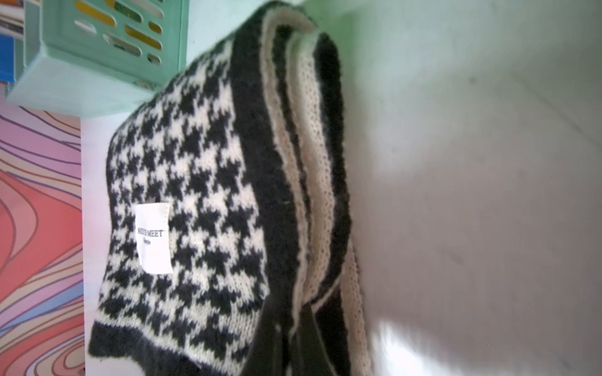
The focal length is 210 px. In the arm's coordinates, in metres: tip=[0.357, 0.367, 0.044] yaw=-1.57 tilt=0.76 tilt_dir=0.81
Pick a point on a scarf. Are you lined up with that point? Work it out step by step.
Scarf: pixel (195, 182)
Going straight down, the gripper lands at: (324, 284)
Error right in the image ≈ -0.059 m
Error up in the image ≈ 0.054 m
Image right, in the arm's axes = (cos(yaw), sin(yaw)) = (cos(-1.57), sin(-1.57)) = (0.001, -1.000)
Image up, in the arm's axes = (-sin(yaw), cos(yaw)) = (1.000, 0.001)
Move = error right * image right + error up * image up = -0.059 * (0.001, -1.000) + 0.054 * (1.000, 0.001) = (0.054, 0.059) m
Goal = tip + move = (0.357, 0.367) + (0.054, 0.059) = (0.411, 0.426) m
Distance to move = sqrt(0.054^2 + 0.059^2) = 0.080 m
Lined up (within 0.02 m)? 0.080 >= 0.02, so no
